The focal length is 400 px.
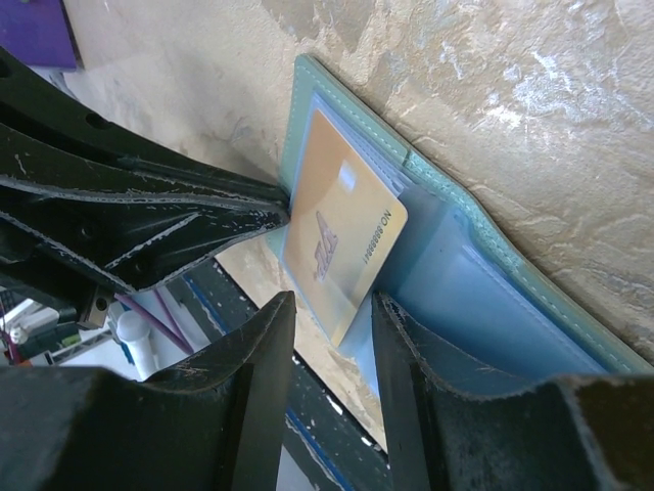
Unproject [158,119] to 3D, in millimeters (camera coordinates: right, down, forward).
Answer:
(-128, -96, 290)

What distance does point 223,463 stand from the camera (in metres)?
0.07

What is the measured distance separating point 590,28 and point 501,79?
0.064 ft

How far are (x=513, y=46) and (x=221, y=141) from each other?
0.17 m

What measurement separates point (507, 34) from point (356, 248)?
0.254 feet

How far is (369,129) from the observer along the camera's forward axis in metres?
0.12

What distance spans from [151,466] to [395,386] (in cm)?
6.2

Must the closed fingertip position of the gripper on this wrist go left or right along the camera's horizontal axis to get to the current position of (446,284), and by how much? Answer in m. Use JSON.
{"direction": "right", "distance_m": 0.035}

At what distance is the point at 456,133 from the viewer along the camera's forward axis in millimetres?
107

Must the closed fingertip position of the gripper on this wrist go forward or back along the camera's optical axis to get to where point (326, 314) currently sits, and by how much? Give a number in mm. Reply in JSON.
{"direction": "forward", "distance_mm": 28}

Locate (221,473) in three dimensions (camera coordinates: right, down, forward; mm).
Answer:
(-19, 37, 67)

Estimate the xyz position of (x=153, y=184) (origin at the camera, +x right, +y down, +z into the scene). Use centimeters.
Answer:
(-6.9, -2.5, 15.1)

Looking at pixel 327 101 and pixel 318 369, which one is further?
pixel 318 369

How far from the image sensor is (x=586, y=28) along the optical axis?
0.08 meters

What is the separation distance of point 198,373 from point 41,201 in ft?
0.39

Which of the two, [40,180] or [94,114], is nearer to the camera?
[40,180]

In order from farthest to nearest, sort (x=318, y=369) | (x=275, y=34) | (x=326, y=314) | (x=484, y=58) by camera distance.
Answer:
(x=318, y=369)
(x=326, y=314)
(x=275, y=34)
(x=484, y=58)

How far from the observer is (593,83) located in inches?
3.12

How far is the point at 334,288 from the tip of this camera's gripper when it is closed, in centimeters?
1.5

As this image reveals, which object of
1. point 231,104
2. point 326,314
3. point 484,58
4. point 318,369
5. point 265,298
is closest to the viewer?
point 484,58

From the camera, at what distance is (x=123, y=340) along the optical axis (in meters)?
0.64

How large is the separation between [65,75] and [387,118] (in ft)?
1.85

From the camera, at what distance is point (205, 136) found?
0.777 ft

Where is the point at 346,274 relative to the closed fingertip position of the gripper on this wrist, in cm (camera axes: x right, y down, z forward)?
(0.6, -0.9, 0.3)

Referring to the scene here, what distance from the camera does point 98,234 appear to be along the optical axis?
16.5 centimetres

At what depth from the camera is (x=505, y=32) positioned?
8.8 centimetres

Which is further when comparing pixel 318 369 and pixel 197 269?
pixel 197 269
